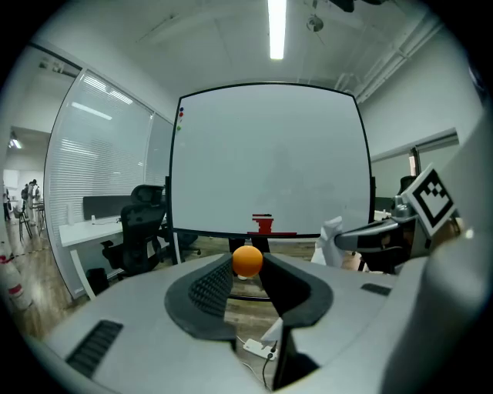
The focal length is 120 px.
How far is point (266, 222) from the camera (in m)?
0.563
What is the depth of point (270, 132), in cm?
54.5
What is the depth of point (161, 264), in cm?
143.0
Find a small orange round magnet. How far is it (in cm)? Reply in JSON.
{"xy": [248, 261], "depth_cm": 9.1}
